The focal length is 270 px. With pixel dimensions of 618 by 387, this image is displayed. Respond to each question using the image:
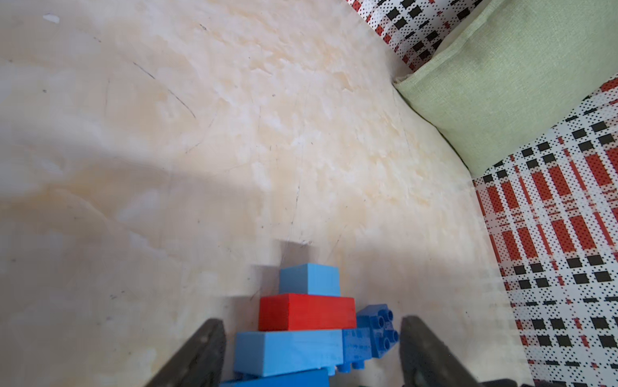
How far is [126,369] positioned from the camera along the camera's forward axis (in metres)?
0.131

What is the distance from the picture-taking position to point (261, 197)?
214mm

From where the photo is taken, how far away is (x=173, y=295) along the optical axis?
0.153m

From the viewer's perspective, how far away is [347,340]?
0.632ft

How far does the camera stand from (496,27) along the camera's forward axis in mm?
413

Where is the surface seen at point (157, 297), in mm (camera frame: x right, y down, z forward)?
(-80, 51, 147)

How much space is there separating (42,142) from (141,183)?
0.045 meters

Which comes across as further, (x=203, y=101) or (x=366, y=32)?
(x=366, y=32)

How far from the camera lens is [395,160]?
0.402m

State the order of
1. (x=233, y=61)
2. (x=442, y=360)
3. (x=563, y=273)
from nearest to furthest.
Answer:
(x=442, y=360), (x=233, y=61), (x=563, y=273)

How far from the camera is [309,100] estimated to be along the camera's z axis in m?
0.295

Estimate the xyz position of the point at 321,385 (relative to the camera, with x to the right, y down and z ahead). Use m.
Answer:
(0.008, 0.106, 0.167)

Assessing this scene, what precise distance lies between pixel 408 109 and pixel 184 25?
1.369 feet

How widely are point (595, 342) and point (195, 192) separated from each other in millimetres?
800

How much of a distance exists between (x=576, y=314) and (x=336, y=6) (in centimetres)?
74.9

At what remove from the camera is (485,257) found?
22.39 inches

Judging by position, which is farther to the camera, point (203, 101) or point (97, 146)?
point (203, 101)

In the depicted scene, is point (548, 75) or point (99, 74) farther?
point (548, 75)

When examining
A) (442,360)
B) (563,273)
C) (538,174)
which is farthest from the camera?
(538,174)

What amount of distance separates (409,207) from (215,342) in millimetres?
349

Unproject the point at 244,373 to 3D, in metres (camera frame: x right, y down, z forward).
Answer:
(-0.036, 0.094, 0.159)

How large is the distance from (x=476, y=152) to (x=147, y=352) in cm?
68.4

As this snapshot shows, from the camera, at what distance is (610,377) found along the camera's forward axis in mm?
532
